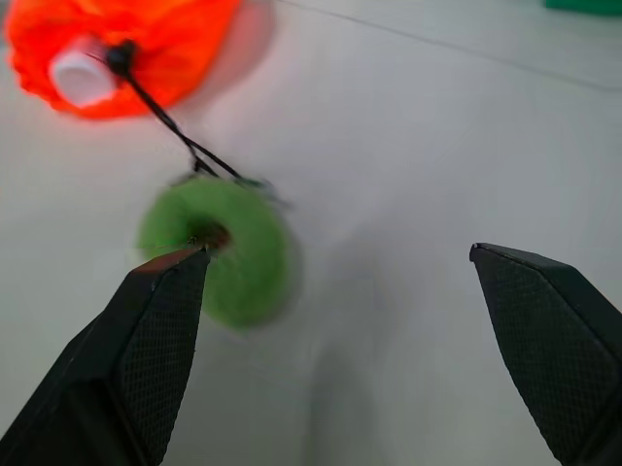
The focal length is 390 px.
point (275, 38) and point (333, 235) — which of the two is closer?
point (333, 235)

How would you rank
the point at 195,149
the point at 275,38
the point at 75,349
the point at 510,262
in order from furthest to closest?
the point at 275,38 → the point at 195,149 → the point at 510,262 → the point at 75,349

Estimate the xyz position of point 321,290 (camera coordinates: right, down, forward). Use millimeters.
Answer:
(6, 25, 168)

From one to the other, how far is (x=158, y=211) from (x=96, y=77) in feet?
0.390

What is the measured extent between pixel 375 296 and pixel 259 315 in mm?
50

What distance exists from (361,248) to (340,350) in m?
0.050

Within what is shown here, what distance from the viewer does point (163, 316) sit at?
70 mm

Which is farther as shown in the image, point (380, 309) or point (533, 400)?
point (380, 309)

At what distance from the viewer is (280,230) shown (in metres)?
0.174

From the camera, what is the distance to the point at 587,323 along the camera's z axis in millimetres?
62

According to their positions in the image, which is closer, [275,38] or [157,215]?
[157,215]

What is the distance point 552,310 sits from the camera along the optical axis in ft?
0.227

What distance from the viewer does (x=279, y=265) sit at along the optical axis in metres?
0.169

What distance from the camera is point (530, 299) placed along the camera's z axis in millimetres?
76

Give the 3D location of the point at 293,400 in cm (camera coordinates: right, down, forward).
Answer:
(-0.5, 6.2, 14.0)

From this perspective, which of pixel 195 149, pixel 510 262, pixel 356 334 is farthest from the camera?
pixel 195 149

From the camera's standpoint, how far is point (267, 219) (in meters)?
0.170

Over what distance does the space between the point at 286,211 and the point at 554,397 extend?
14.6 cm

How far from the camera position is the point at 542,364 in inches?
2.82

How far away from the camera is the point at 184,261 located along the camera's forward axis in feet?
0.269

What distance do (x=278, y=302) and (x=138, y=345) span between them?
0.345 feet

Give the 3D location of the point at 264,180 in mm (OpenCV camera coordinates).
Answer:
(-23, -29, 211)

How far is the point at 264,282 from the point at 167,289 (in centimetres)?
9.2
